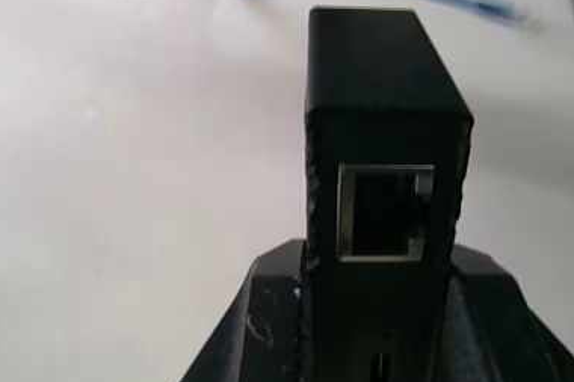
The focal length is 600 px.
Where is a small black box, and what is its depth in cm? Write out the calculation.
Position in the image: (388, 117)
Opposite edges: (308, 220), (455, 220)
Apparent span = 455 - 308 = 147 px
True span ≈ 2.0 cm
Depth = focal length × true span / apparent span = 600 × 2.0 / 147 = 8.2 cm
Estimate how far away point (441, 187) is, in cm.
7.9
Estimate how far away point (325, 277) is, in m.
0.082
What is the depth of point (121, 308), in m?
0.222
